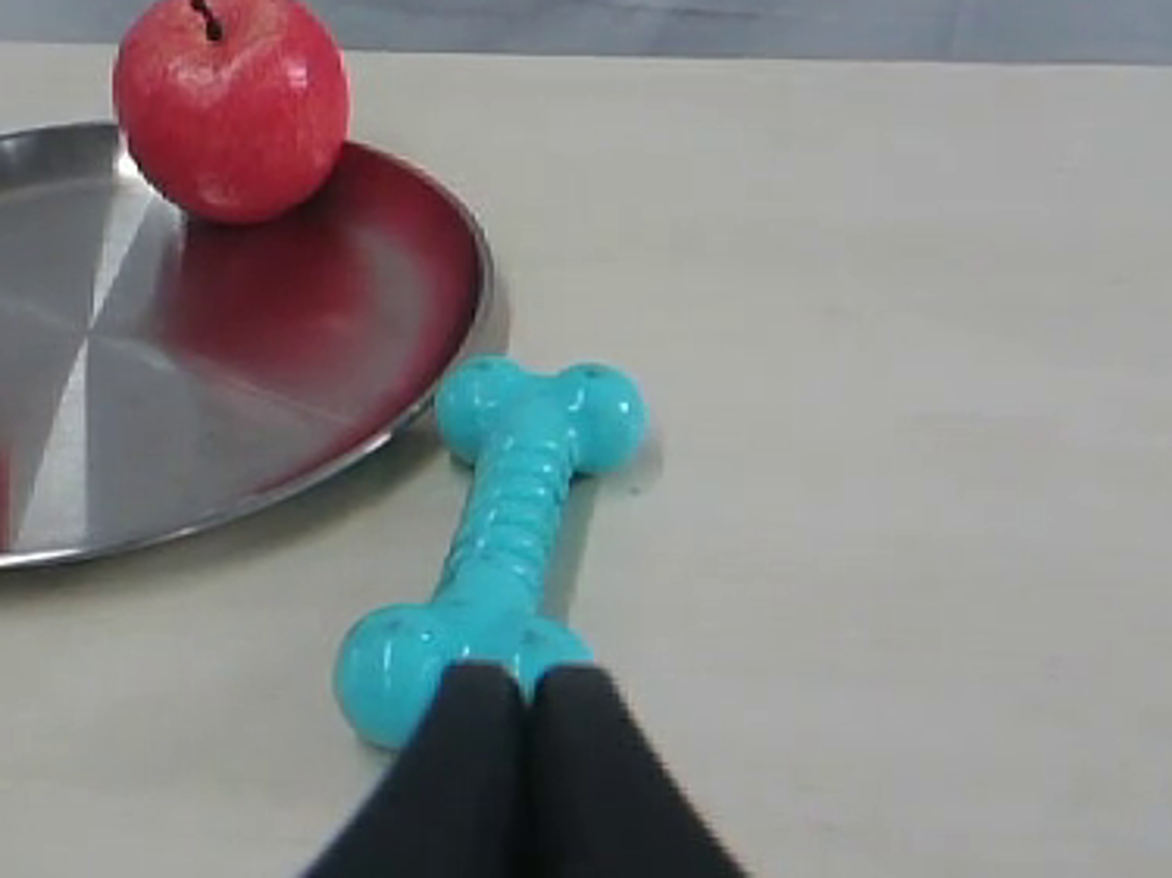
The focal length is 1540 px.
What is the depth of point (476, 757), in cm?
9.9
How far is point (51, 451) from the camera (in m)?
0.46
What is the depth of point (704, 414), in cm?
46.3
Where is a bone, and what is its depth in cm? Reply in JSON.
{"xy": [532, 435], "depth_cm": 41.3}
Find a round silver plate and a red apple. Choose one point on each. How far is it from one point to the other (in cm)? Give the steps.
Round silver plate: at (170, 373), depth: about 48.9 cm
Red apple: at (226, 76), depth: about 51.3 cm
Gap across the image: about 10.0 cm
Depth gap = 51.3 - 48.9 = 2.4 cm
Straight-line distance = sqrt(gap across the image^2 + depth gap^2) = sqrt(10.0^2 + 2.4^2) = 10.3 cm
